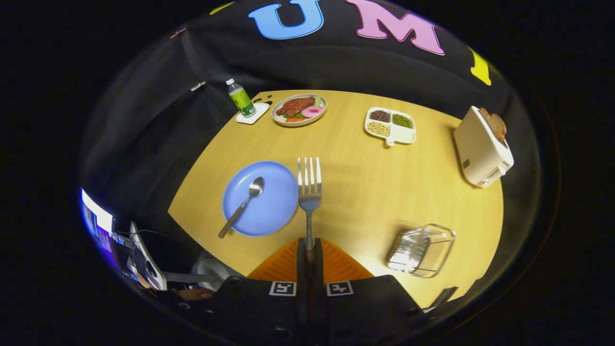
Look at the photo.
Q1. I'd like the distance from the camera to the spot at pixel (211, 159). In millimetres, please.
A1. 495 mm.

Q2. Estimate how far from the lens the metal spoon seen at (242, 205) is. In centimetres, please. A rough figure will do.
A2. 35 cm.

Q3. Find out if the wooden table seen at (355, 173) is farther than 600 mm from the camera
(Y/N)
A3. N.

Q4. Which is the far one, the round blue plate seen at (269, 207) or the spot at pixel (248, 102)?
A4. The spot at pixel (248, 102).

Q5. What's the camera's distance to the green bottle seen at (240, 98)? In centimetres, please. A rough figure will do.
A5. 49 cm.

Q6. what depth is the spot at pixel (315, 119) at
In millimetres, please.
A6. 473 mm.

